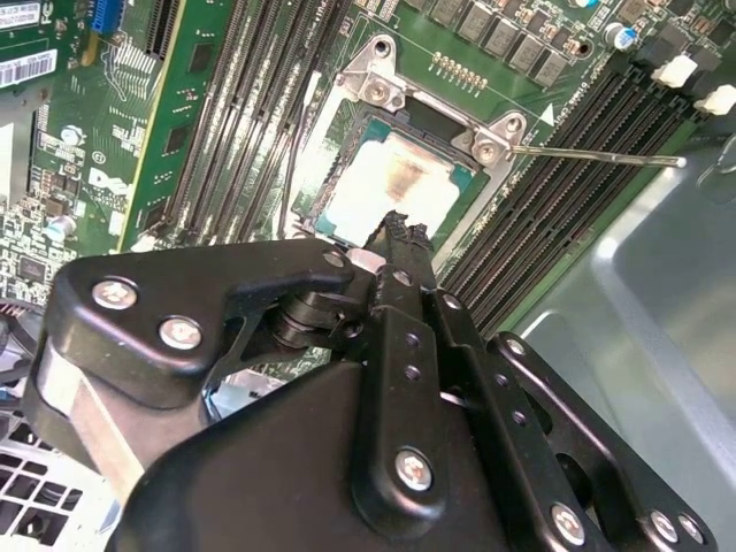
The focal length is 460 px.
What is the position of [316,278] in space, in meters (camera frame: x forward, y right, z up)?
(0.104, -0.011, -0.001)

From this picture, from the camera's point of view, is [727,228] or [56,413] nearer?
[56,413]

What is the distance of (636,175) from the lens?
0.592ft

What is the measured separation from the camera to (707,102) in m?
0.149

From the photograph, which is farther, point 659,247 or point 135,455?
point 659,247

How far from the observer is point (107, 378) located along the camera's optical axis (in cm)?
6.6

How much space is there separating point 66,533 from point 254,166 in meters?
0.203

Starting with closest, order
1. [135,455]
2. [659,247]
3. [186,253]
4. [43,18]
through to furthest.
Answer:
[135,455]
[186,253]
[43,18]
[659,247]

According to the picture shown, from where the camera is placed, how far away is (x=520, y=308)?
0.218 meters

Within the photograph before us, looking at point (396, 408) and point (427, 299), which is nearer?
point (396, 408)

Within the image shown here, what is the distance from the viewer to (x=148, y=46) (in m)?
0.150

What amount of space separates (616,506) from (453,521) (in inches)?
1.65

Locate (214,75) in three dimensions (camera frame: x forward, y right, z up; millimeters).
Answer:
(158, -53, 69)

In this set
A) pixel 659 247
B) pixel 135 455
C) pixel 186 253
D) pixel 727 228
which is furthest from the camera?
pixel 659 247

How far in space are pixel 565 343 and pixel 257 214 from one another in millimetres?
142

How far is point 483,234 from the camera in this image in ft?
0.638

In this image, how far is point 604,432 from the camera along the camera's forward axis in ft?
0.336

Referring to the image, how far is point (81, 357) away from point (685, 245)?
18.5 centimetres

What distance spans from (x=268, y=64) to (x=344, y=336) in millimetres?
105

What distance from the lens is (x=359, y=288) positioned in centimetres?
11.8

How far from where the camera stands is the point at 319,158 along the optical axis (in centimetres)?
17.9

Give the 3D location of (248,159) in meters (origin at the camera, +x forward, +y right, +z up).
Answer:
(0.179, -0.046, 0.045)
